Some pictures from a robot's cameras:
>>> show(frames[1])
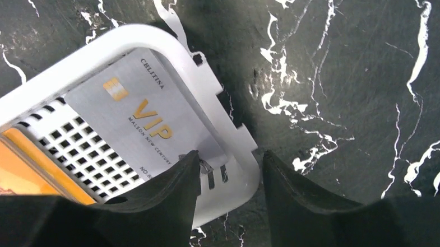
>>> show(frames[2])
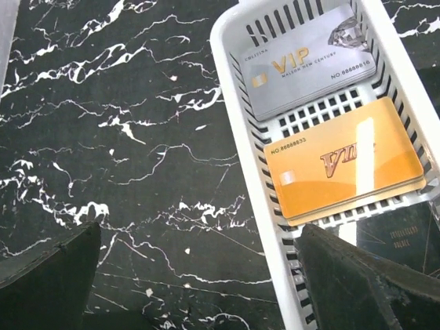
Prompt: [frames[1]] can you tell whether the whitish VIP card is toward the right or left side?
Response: left

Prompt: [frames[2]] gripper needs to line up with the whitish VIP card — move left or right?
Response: right

